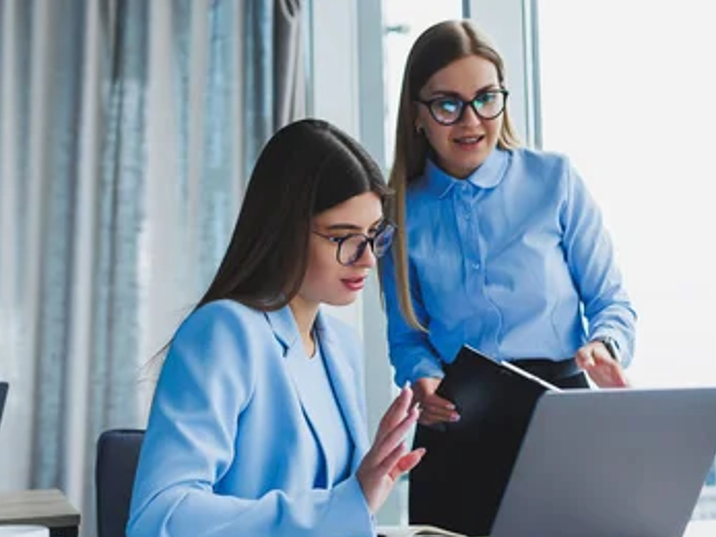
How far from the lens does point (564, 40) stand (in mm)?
2795

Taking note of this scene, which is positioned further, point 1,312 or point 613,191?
point 1,312

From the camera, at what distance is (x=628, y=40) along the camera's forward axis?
2400 mm

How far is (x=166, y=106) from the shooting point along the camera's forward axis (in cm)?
414

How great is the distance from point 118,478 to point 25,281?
6.51 ft

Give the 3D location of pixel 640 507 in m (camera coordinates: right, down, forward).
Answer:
(0.30, 0.25, 1.20)

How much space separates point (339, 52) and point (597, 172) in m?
1.94

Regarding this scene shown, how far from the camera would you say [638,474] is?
1.17 m

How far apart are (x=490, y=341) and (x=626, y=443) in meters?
0.83

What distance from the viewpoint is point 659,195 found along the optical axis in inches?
90.3

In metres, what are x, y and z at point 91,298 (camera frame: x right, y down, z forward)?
(-0.91, 0.10, 4.00)

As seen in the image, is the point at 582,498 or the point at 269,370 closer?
the point at 582,498

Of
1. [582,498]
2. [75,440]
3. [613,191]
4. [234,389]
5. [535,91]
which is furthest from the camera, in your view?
[75,440]

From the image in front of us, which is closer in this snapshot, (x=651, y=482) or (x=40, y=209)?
(x=651, y=482)

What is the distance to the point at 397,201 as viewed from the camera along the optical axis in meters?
2.00

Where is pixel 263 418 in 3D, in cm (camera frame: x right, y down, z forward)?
(-12, 19, 144)

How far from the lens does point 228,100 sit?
419 centimetres

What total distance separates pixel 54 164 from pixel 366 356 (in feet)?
4.14

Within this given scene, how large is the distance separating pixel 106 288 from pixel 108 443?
6.32 feet

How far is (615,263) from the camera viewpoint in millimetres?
2040

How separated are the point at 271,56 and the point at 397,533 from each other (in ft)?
9.89

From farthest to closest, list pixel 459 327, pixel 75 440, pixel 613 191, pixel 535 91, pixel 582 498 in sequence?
pixel 75 440 > pixel 535 91 > pixel 613 191 > pixel 459 327 > pixel 582 498

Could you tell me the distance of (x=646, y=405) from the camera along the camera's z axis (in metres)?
1.13
